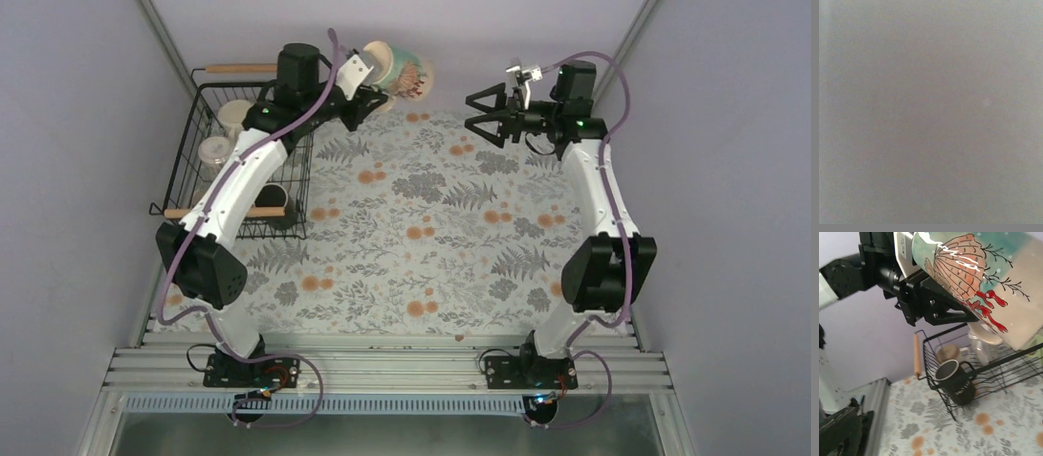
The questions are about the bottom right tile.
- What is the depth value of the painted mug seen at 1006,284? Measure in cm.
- It's about 15 cm away.
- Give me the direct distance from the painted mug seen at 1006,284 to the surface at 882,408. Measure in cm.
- The distance is about 73 cm.
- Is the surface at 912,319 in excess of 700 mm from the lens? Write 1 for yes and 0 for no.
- 0
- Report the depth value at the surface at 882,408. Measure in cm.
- Estimated at 77 cm.
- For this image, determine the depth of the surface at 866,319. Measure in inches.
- It's 33 in away.
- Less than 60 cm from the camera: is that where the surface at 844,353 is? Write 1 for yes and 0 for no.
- 0
